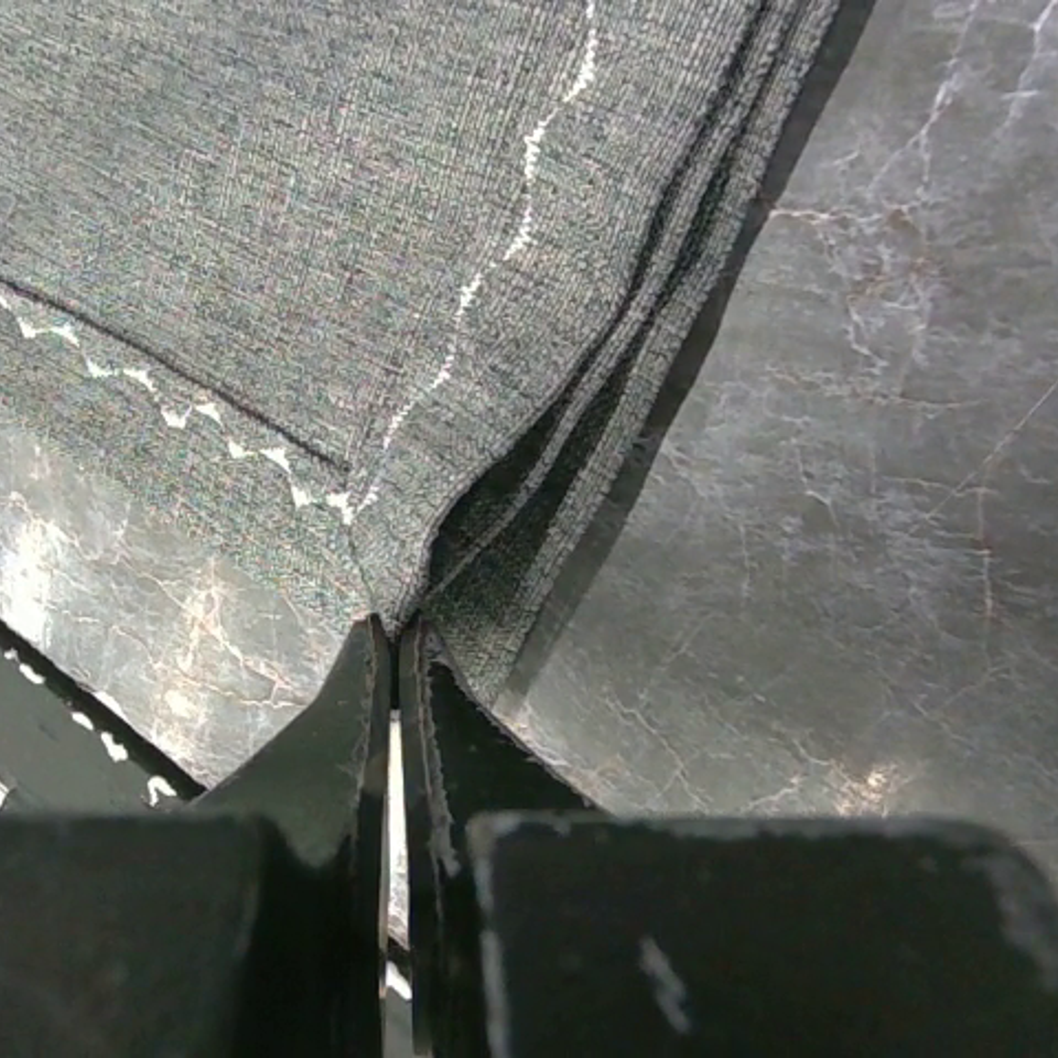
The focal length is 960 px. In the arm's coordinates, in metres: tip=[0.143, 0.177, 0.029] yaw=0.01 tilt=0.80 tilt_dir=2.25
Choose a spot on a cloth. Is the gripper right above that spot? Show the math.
Cloth: at (300, 243)
Spot straight below the gripper: (470, 597)
Error right in the picture ≈ -0.032 m
Error up in the picture ≈ 0.059 m
Picture right, in the arm's axes = (cos(yaw), sin(yaw)) = (cos(0.01), sin(0.01)) = (1.000, 0.010)
Picture up, in the arm's axes = (-sin(yaw), cos(yaw)) = (-0.010, 1.000)
Move = error right * picture right + error up * picture up = -0.032 * (1.000, 0.010) + 0.059 * (-0.010, 1.000) = (-0.033, 0.059) m
Target = tip + move = (0.143, 0.177) + (-0.033, 0.059) = (0.110, 0.236) m
Length of the move = sqrt((-0.033)^2 + 0.059^2) = 0.068 m
Lined up (within 0.02 m)? 0.068 >= 0.02, so no
